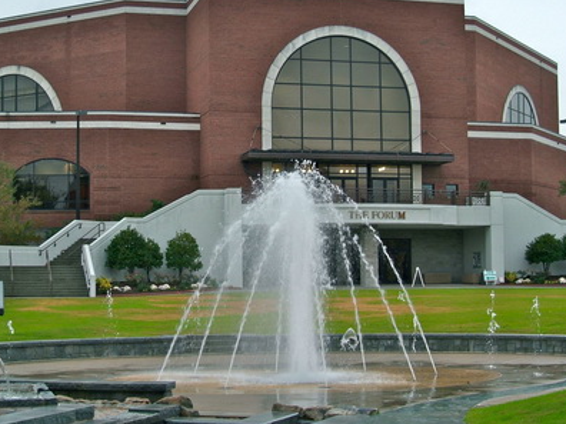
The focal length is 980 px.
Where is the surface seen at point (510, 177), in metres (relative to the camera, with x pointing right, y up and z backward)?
(14.38, 2.16, -61.85)

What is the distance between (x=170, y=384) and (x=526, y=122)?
208 feet

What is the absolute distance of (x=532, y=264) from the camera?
55.8 m

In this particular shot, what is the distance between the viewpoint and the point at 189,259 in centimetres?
4842

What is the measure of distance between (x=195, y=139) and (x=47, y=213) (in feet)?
30.7

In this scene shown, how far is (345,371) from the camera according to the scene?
19.9 meters

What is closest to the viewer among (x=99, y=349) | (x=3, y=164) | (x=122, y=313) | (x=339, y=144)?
(x=99, y=349)

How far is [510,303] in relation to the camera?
3464 centimetres

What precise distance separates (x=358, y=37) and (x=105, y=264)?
20.2 meters

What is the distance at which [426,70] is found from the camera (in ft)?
189

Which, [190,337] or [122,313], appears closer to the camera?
[190,337]

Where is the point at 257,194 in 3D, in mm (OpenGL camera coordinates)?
(-1331, 913, -52202)

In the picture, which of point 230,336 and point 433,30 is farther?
point 433,30

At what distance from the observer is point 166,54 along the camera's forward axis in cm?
6033

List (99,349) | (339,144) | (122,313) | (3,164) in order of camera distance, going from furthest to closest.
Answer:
(339,144)
(3,164)
(122,313)
(99,349)

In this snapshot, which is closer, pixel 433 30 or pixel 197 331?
pixel 197 331

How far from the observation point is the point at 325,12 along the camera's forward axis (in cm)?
5634

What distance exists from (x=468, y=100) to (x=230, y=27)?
62.6ft

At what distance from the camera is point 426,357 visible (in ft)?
76.6

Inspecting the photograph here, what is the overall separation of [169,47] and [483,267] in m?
23.2

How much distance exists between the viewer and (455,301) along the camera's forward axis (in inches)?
1424

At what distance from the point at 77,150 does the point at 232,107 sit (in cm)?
896

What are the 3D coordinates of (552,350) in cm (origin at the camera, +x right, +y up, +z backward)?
(662, -341, -2407)
